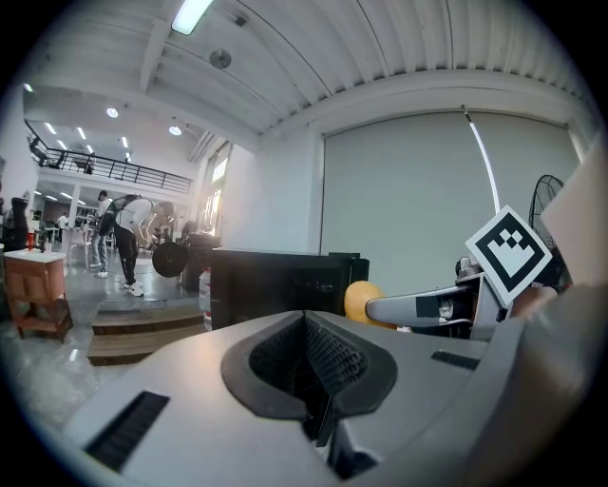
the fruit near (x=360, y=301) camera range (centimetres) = 16.5
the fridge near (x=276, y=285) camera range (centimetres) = 35.4
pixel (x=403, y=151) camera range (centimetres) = 119.8
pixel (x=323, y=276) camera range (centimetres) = 43.0
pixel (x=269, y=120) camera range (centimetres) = 186.8
